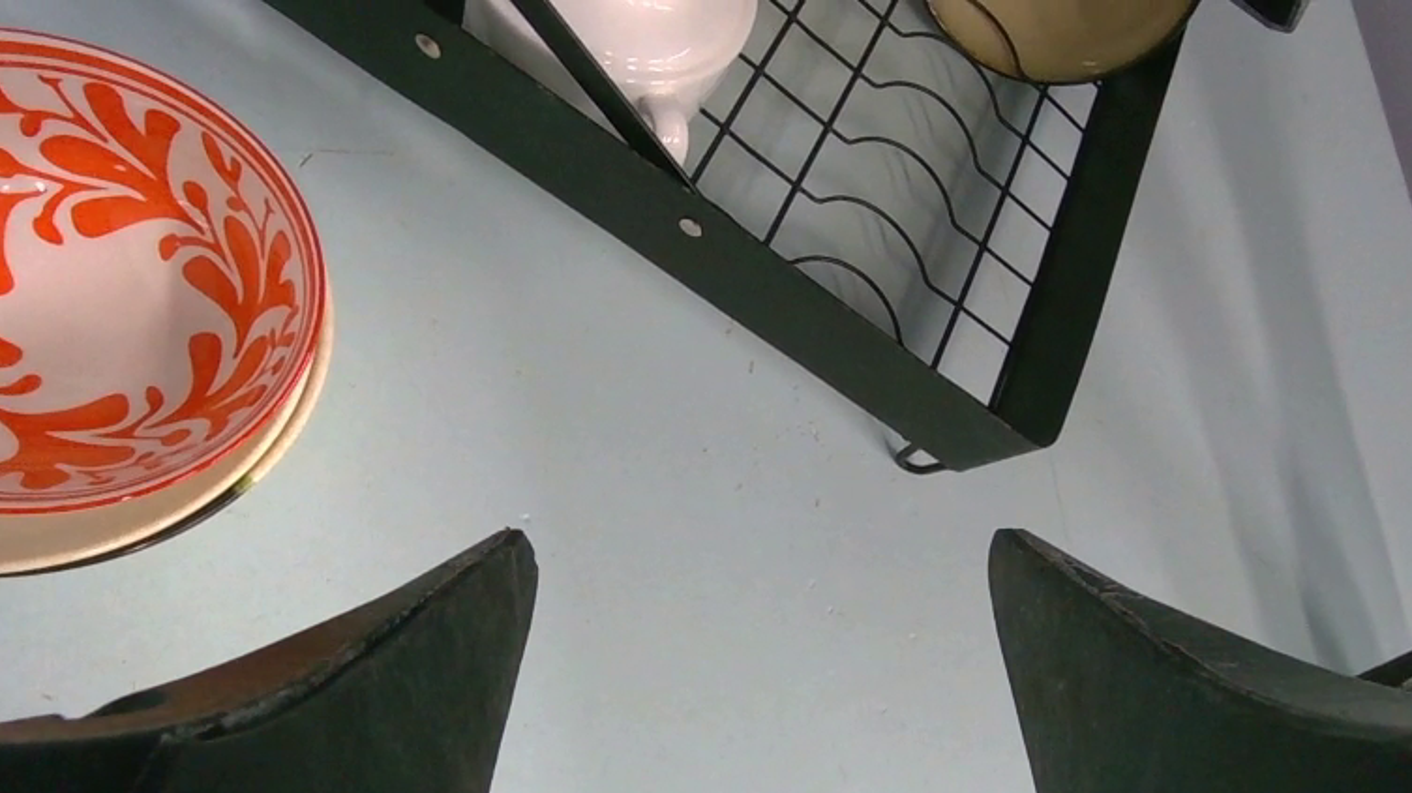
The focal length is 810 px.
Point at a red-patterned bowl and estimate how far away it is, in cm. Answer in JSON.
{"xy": [145, 270], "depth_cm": 22.7}
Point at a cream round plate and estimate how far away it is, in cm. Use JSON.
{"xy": [17, 544], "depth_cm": 20.7}
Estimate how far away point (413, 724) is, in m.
0.099
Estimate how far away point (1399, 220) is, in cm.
59.6
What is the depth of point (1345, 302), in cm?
54.2
